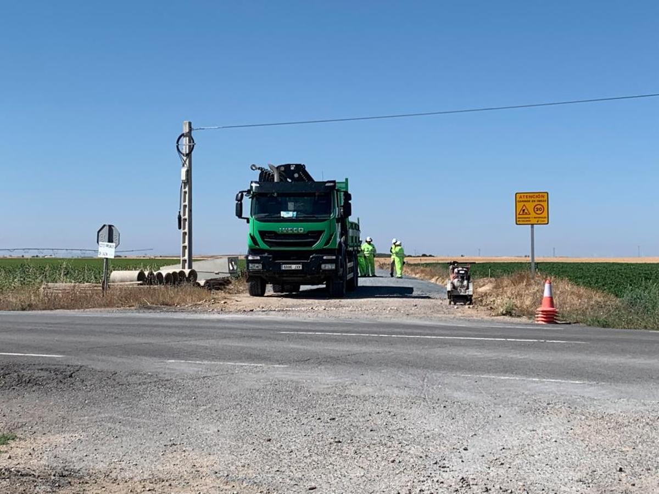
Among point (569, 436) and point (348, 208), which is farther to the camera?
point (348, 208)

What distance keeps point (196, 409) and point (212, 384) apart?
1.20m

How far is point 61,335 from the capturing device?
43.2 ft

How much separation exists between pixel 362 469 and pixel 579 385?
385cm

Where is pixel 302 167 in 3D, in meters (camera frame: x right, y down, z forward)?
(-0.91, -2.74, 26.03)

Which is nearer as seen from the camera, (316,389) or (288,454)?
(288,454)

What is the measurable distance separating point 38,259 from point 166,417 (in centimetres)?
5284

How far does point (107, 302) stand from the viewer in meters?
21.3

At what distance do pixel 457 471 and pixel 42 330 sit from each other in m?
10.6

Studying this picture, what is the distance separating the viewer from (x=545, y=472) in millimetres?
5246

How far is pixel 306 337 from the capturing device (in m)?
12.7

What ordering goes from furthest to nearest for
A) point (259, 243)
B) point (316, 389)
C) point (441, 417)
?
point (259, 243) → point (316, 389) → point (441, 417)

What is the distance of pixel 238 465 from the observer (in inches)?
218

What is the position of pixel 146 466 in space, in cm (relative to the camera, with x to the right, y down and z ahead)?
(-134, 161, 555)

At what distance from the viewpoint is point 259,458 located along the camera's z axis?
18.7ft

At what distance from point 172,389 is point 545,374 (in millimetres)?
4348

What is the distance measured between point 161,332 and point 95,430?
704 centimetres

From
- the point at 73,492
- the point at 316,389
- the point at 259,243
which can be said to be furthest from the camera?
the point at 259,243

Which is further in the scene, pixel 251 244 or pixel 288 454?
pixel 251 244

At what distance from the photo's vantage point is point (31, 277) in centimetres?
2844

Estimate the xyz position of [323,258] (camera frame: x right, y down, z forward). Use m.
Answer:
(-0.18, 0.34, 22.00)

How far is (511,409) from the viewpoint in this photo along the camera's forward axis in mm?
7148

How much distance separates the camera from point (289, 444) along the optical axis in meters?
6.06
